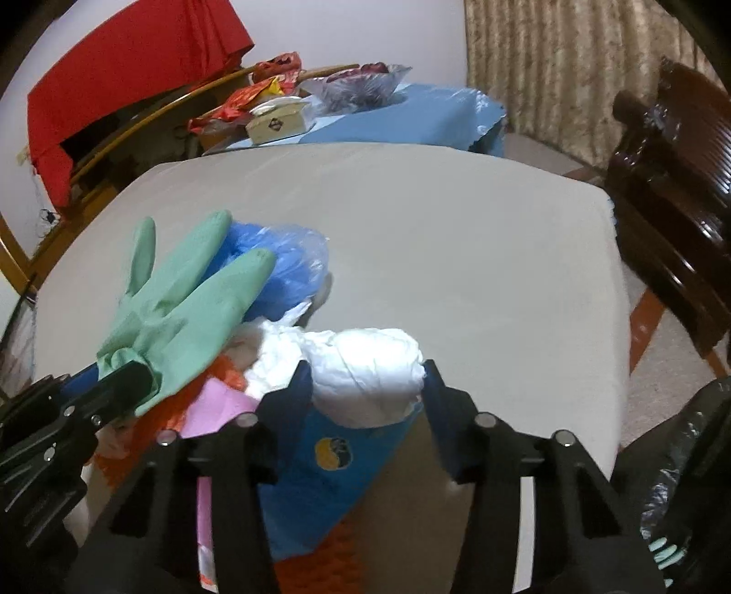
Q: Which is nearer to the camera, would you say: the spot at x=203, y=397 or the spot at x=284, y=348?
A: the spot at x=203, y=397
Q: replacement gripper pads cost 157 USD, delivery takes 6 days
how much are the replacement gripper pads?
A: The replacement gripper pads cost 157 USD.
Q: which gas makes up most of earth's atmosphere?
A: Nitrogen makes up most of Earth's atmosphere.
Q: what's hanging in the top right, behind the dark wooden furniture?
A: It's a patterned beige curtain.
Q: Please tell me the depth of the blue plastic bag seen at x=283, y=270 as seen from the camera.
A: 15.6 cm
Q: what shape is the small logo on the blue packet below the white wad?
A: The logo is roughly round.
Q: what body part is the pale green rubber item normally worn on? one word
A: Hand
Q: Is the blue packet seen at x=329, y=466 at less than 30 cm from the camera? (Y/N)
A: Y
